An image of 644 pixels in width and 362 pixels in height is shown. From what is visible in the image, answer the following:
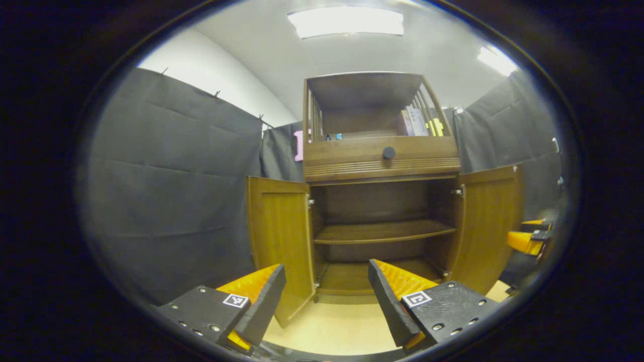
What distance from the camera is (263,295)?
85 mm

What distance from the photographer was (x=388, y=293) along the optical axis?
0.267 ft

